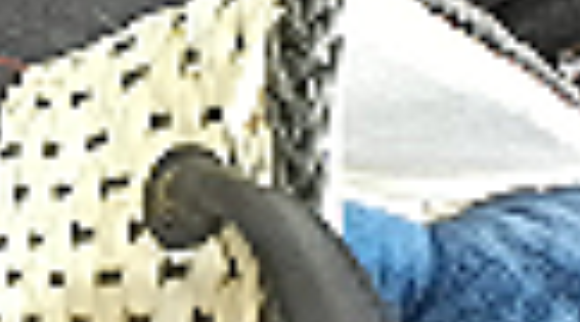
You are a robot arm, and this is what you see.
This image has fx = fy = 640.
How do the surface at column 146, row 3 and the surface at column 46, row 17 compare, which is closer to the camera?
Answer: The closer one is the surface at column 46, row 17.
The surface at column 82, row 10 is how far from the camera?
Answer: The depth is 117.2 cm.
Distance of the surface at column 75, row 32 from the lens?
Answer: Its depth is about 114.9 cm.
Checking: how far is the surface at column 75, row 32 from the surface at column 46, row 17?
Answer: Somewhere around 6.4 cm.
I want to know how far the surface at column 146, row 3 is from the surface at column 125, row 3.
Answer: Roughly 6.1 cm.
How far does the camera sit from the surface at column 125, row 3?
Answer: I'd say 126.4 cm.
